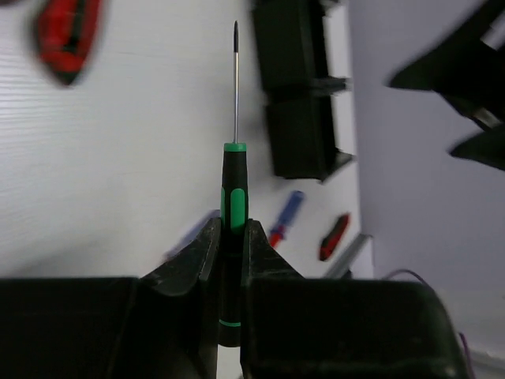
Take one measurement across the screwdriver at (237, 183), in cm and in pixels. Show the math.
Physical span: about 1.1 cm
Endpoints: (222, 183), (247, 184)
Span in pixels = sqrt((247 - 222)^2 + (184 - 183)^2) = 25 px
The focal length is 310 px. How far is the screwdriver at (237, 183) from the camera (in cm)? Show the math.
Depth = focal length * physical span / span in pixels = 310 * 1.1 / 25 = 13.6 cm
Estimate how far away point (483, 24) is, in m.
0.241
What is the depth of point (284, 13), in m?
0.366
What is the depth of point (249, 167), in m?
0.407
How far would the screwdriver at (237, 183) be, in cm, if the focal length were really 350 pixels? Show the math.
Depth = focal length * physical span / span in pixels = 350 * 1.1 / 25 = 15.4 cm
